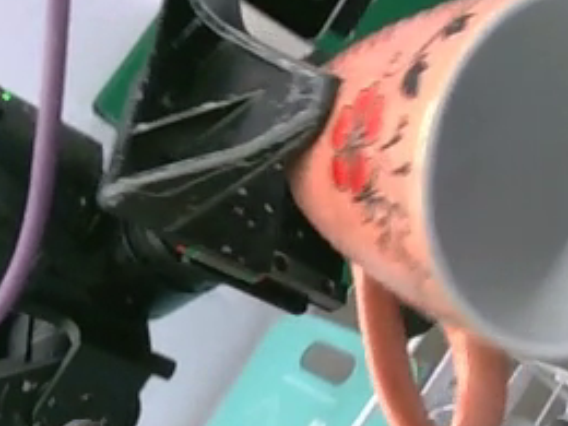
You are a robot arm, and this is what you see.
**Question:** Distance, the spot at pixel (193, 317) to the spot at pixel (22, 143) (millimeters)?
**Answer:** 547

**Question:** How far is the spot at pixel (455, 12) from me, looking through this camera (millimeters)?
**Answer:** 189

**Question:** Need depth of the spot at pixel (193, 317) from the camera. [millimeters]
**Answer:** 865

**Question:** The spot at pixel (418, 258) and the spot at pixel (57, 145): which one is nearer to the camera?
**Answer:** spot at pixel (418, 258)

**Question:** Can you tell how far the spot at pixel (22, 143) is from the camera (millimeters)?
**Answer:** 334

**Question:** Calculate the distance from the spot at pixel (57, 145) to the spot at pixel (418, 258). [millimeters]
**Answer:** 196

